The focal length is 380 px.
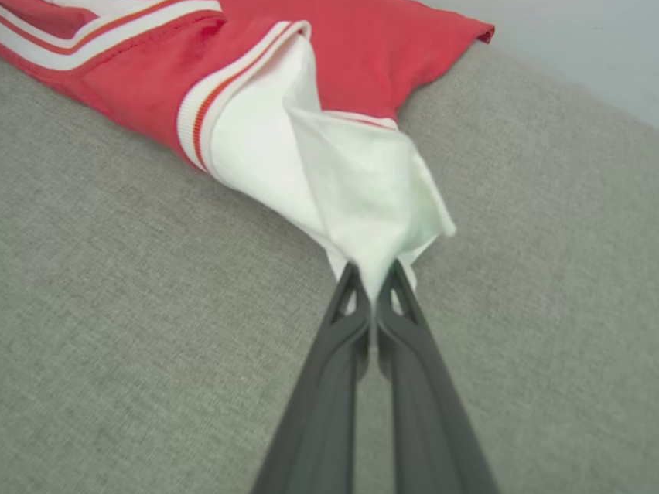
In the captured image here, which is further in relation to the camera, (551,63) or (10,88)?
(551,63)

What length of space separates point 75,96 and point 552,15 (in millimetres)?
431

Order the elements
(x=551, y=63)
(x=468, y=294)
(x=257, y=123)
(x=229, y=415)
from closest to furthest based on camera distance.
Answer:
(x=257, y=123), (x=229, y=415), (x=468, y=294), (x=551, y=63)

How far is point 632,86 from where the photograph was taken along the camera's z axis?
1.232ft

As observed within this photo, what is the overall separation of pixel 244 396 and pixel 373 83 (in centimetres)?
17.7

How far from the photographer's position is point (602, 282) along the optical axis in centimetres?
18.6

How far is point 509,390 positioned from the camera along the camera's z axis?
157 mm

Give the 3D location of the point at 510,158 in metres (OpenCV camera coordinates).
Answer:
(0.109, -0.054, 0.218)

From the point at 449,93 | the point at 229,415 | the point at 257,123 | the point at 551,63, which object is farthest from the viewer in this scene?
the point at 551,63

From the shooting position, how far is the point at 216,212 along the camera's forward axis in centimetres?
17.7

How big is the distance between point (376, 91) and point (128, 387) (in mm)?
186

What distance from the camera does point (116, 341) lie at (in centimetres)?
15.2

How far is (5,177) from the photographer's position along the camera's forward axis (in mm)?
175

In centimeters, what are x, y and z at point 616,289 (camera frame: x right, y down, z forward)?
(15.3, 2.3, 18.6)

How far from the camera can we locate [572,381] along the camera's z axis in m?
0.162

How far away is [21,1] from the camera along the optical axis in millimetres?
195

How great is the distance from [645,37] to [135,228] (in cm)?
47.5

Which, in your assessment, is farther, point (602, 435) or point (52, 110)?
point (52, 110)

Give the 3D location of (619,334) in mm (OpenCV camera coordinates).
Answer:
(146, 44, 175)

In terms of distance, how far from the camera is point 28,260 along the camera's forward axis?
16.1cm

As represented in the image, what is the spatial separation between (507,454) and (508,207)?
0.122 m

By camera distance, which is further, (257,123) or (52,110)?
(52,110)

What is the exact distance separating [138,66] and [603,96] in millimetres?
464
